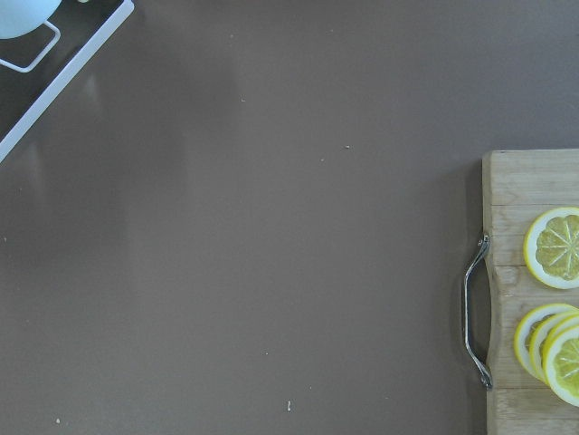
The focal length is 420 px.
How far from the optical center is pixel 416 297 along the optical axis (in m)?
0.33

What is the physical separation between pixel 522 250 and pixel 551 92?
4.97 inches

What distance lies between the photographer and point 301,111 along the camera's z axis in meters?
0.33

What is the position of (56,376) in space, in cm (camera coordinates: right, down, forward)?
(-18.9, 12.6, 33.9)

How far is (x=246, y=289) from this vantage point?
0.33 metres

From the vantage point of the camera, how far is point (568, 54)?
12.75 inches

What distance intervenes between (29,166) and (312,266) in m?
0.24

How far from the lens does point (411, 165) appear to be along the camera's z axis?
1.077 feet

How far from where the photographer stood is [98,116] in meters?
0.34

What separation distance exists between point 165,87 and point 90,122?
0.07 m

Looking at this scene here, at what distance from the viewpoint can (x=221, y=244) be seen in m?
0.33

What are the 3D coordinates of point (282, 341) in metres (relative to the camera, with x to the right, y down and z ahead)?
(-0.006, 0.095, 0.331)

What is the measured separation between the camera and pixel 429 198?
12.89 inches

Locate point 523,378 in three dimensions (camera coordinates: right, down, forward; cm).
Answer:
(17.0, 11.5, 30.5)

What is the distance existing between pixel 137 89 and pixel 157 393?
0.24 m

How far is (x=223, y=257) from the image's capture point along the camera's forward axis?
1.096 ft

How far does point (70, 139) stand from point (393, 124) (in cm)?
25.9

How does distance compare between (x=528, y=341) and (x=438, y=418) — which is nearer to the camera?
(x=528, y=341)

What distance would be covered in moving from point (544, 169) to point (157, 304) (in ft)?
1.02
